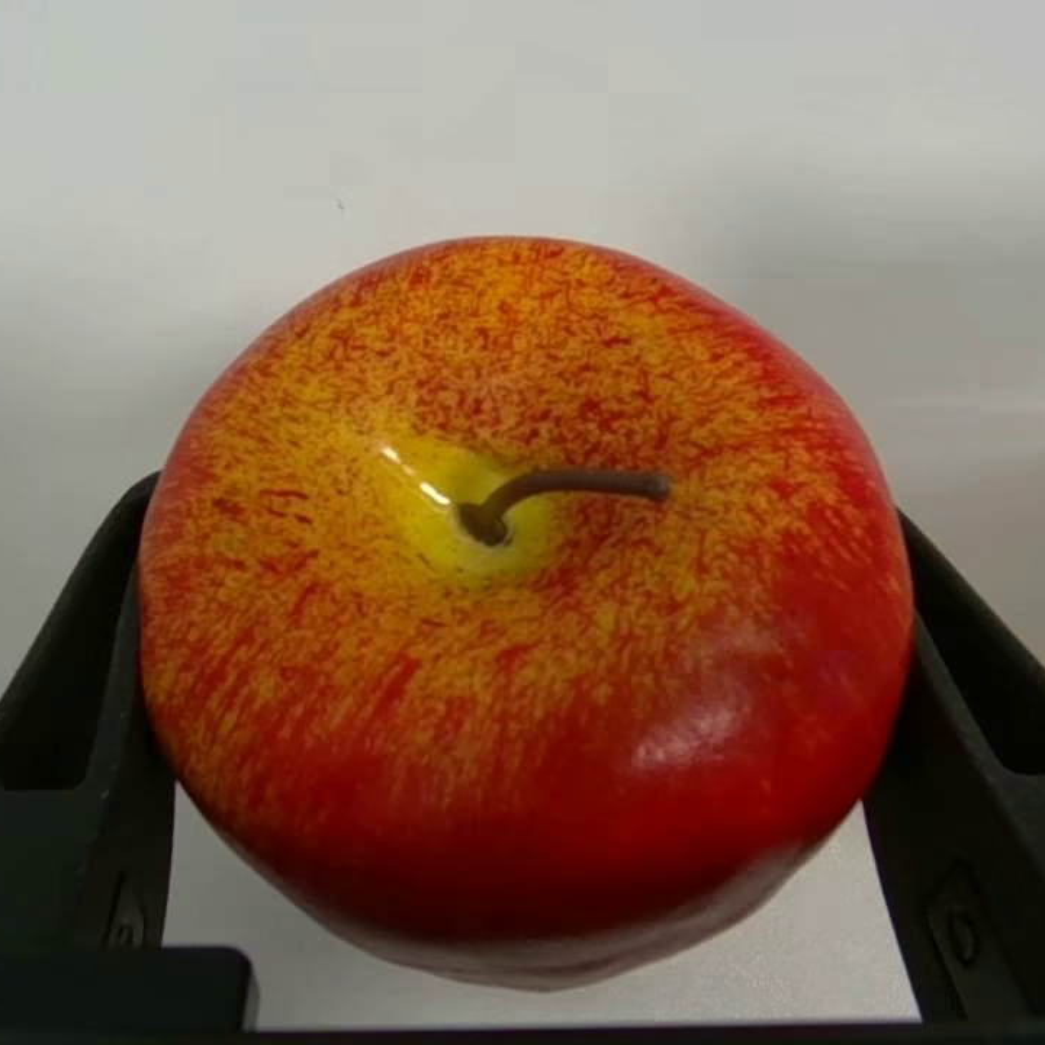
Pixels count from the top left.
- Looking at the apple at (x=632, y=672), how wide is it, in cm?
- roughly 6.6 centimetres
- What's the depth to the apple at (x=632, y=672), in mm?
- Depth: 69 millimetres.
